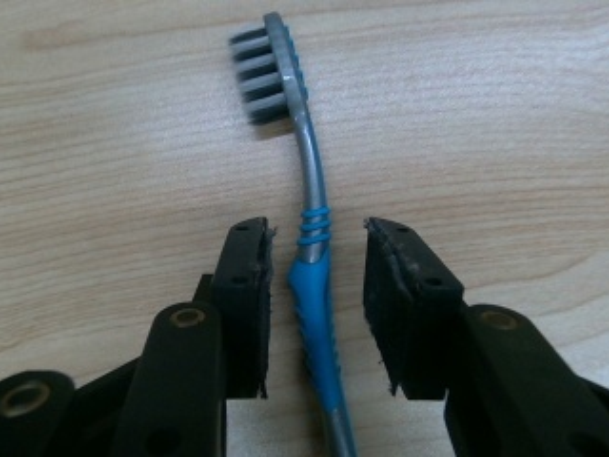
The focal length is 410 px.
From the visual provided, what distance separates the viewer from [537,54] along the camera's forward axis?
0.392ft

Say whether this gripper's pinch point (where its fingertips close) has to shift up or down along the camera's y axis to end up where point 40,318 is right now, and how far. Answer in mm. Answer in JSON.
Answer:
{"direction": "down", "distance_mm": 19}

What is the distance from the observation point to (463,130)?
118mm

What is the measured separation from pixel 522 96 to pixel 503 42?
0.053 ft

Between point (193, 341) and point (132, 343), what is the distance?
0.07 m

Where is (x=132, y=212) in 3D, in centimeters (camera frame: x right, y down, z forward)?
(-5.1, -0.5, 11.9)

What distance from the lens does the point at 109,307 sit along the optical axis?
11.8cm

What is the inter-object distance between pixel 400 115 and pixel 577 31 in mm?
54

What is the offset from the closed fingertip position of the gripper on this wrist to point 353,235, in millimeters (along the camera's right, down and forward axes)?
(11, -6, 3)

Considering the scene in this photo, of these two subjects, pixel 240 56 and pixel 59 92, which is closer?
pixel 240 56

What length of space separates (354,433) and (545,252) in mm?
71

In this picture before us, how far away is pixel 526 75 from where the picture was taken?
4.69 inches

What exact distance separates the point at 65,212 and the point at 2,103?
0.04m

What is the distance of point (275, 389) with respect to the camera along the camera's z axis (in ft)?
0.38

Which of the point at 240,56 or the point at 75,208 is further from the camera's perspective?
the point at 75,208

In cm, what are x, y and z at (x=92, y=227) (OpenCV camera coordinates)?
(-6.4, 0.0, 11.9)

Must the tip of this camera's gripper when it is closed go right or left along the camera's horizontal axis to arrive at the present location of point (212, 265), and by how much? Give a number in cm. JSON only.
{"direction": "left", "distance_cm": 2.9}

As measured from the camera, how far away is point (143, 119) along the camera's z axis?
0.12 meters

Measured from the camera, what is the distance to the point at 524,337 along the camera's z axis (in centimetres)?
6.7

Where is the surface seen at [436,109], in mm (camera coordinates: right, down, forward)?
(37, -34, 119)

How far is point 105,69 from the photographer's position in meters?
0.12

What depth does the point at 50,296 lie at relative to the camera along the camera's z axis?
0.12 meters

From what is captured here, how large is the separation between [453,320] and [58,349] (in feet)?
0.36

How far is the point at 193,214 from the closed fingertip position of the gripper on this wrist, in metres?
0.04
